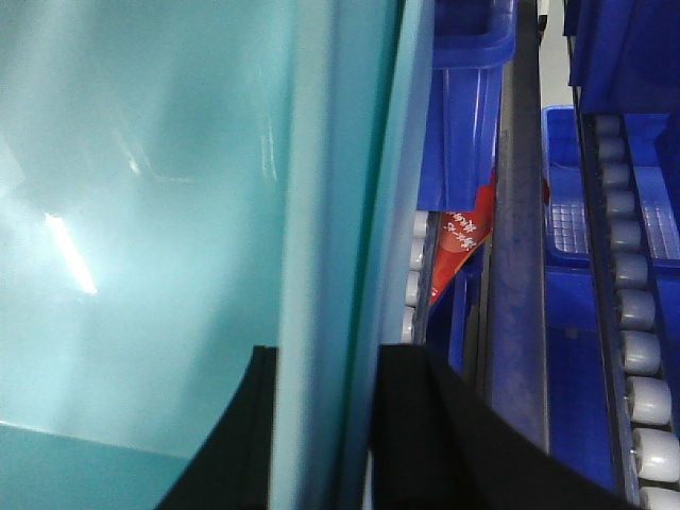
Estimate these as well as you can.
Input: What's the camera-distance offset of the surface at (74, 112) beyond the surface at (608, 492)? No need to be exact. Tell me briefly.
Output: Roughly 15 cm farther from the camera.
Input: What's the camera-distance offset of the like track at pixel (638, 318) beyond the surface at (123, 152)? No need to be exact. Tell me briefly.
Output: Roughly 18 cm farther from the camera.
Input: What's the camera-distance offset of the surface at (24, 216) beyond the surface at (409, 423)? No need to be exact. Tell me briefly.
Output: Roughly 14 cm farther from the camera.
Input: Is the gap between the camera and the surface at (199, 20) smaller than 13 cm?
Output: nope
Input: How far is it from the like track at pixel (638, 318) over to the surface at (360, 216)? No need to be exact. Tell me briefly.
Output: Around 37 cm.
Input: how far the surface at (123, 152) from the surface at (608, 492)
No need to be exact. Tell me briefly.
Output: Roughly 20 cm in a straight line.
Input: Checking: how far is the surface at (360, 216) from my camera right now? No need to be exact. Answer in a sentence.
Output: It's about 10 cm away.
